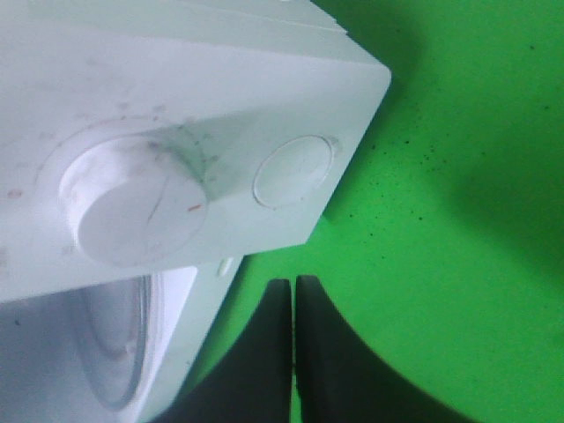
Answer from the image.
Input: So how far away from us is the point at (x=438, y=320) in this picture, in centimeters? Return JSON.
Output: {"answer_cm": 17}
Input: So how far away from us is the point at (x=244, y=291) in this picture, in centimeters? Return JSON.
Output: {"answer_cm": 29}
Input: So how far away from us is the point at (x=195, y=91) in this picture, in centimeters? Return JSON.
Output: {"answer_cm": 12}
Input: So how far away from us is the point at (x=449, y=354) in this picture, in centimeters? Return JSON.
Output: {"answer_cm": 17}
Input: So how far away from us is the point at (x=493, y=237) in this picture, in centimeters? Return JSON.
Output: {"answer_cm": 15}
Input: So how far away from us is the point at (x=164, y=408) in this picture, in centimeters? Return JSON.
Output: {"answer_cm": 36}
